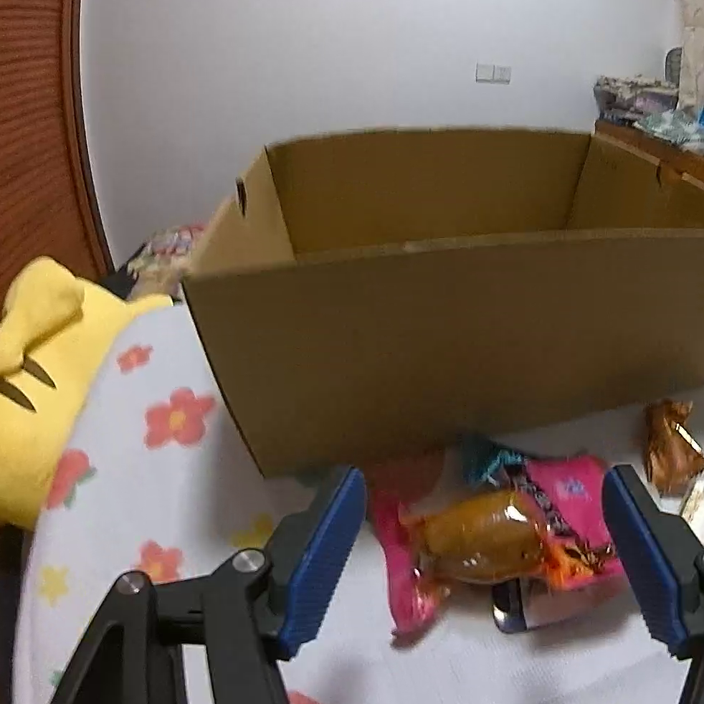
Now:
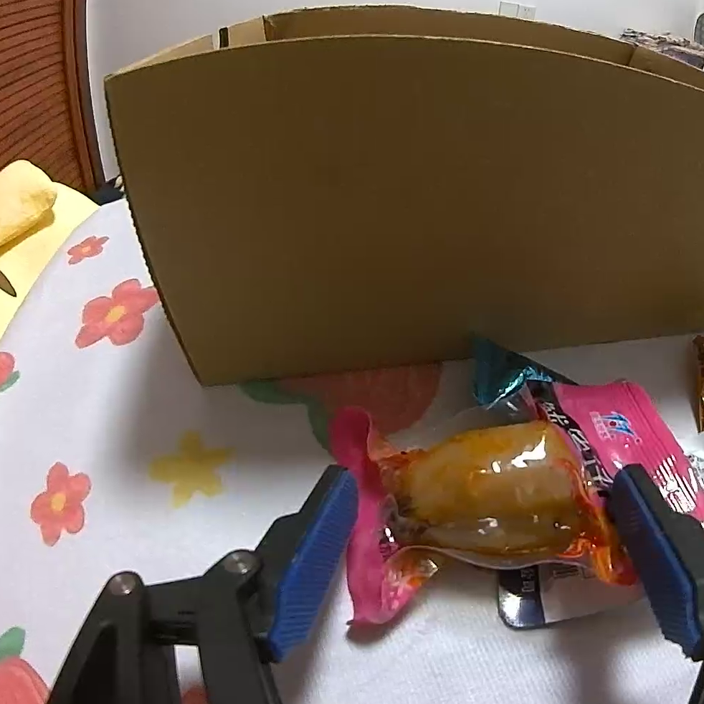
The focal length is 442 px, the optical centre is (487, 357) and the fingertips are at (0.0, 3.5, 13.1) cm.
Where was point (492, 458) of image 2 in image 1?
[478, 515]
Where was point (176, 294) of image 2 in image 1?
[243, 412]
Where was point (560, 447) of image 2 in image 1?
[525, 508]
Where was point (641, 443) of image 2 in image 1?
[592, 501]
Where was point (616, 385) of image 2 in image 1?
[576, 457]
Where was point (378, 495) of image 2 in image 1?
[407, 547]
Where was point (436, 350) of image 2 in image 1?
[439, 437]
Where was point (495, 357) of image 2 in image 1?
[481, 444]
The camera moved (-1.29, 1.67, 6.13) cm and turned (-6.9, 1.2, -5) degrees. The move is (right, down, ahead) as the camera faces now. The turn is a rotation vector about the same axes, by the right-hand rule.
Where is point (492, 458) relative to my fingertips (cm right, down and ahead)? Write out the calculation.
In image 1: (478, 515)
Lens distortion: small
Corrected for the turn = (478, 515) rotated by (6.9, -1.2, 5) degrees = (458, 456)
Parallax in x = 458 - 492 = -34 px
Pixels from centre = 458 - 487 = -29 px
Depth = (focal length * move right - pixels from centre * move ahead) / parallax = (442 * (-1.29) - (-29) * 6.13) / (-34) = (-570.18 - (-177.77)) / (-34) = -392.41 / (-34) = 11.5 cm
Right of the camera = (x - centre x) * depth / focal length = (492 - 487) * 11.5 / 442 = 0.1 cm
Down from the camera = (y - centre y) * depth / focal length = (458 - 357) * 11.5 / 442 = 2.6 cm
From the fingertips = (right, down, depth) - fingertips = (0.1, 2.6, 11.5) - (0.0, 3.5, 13.1) = (0.1, -0.9, -1.6) cm
Would closing now pinch that exact spot? maybe
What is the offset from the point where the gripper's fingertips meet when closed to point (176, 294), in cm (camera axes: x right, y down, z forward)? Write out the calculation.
In image 1: (243, 412)
Lens distortion: too large to triangulate
Depth by eye ≈ 11.4 cm
Right of the camera ≈ -9.9 cm
Down from the camera ≈ -2.0 cm
From the fingertips = (right, down, depth) - fingertips = (-9.9, -2.0, 11.4) - (0.0, 3.5, 13.1) = (-9.9, -5.5, -1.7) cm
Would closing now pinch that exact spot? no
